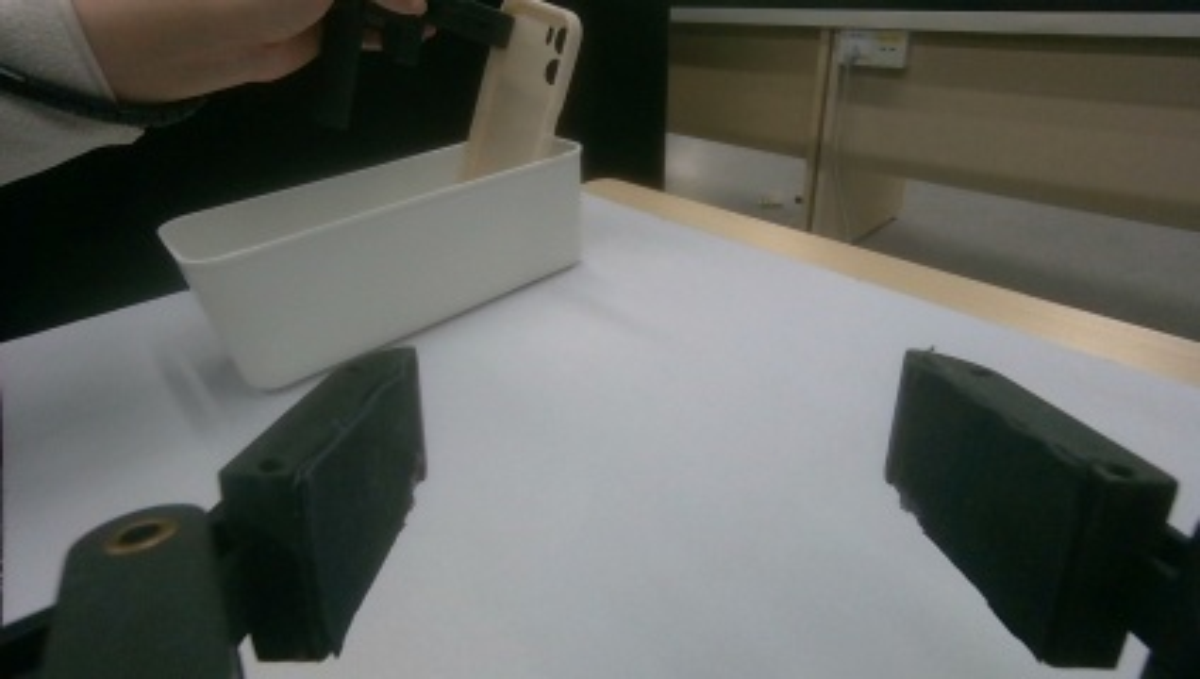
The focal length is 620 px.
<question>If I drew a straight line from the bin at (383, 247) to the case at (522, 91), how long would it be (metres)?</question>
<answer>Close to 0.167 m.</answer>
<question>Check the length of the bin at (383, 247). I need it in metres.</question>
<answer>I'd say 0.253 m.</answer>
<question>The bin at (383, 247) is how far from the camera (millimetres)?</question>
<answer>That's 380 mm.</answer>
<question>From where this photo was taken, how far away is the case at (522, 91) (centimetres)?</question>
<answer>It's 45.7 cm away.</answer>
